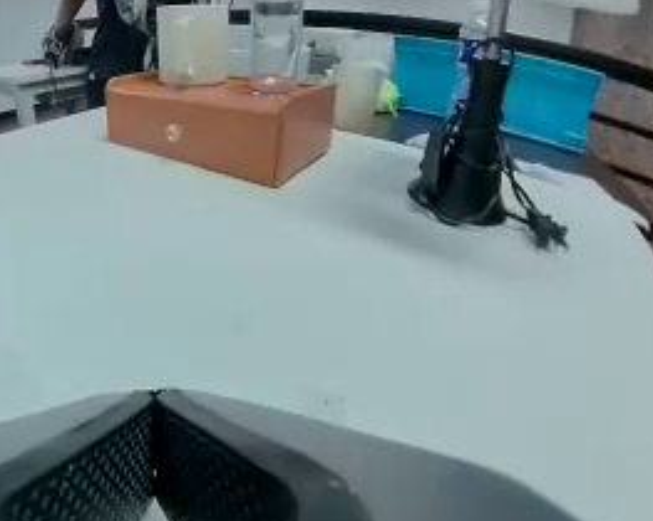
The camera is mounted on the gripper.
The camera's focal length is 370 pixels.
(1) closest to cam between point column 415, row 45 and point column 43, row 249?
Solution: Point column 43, row 249 is in front.
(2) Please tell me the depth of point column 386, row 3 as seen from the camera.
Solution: Point column 386, row 3 sits about 5341 mm away.
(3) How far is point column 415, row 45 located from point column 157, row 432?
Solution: ~817 mm
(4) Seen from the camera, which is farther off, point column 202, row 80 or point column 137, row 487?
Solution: It would be point column 202, row 80.
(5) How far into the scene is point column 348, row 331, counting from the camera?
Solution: Point column 348, row 331 sits about 218 mm away.
